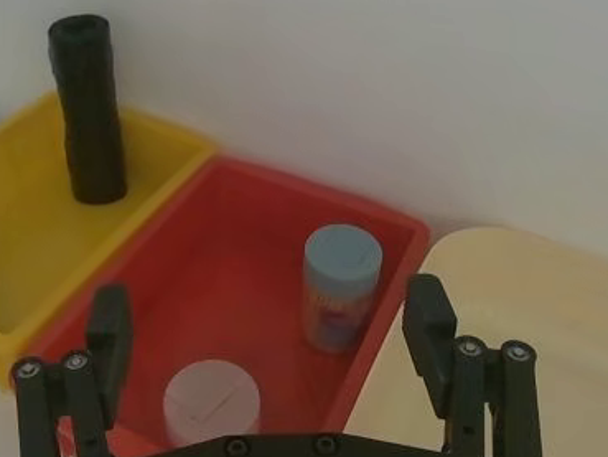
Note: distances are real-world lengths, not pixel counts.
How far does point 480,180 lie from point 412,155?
1.90 inches

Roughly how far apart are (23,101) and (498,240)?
0.447 meters

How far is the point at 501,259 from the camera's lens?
46.5 centimetres

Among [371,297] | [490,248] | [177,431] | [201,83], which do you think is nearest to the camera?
[177,431]

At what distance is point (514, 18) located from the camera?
377 mm

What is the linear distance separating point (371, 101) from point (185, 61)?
151mm

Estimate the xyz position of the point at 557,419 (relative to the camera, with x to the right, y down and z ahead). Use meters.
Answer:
(0.162, 0.122, 0.441)

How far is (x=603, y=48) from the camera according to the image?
1.210ft

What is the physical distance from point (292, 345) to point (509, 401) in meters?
0.320

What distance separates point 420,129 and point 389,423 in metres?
0.193

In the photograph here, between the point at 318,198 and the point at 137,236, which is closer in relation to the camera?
the point at 137,236

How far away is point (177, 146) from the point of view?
526 mm

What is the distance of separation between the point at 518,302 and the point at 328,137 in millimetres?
179

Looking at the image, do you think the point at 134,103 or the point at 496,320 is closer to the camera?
the point at 496,320

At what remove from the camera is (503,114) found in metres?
0.418

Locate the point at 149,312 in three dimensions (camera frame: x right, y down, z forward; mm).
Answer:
(-112, 60, 465)

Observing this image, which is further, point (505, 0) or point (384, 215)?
point (384, 215)

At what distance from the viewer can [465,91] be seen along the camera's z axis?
1.371ft

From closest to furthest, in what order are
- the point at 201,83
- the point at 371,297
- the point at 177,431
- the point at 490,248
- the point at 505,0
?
1. the point at 177,431
2. the point at 505,0
3. the point at 371,297
4. the point at 490,248
5. the point at 201,83

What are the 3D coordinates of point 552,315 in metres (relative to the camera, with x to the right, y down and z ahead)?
(0.173, 0.060, 0.477)

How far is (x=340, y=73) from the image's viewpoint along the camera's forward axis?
0.445 metres

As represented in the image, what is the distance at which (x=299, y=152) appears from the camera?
1.648 feet

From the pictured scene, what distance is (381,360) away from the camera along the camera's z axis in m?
0.371
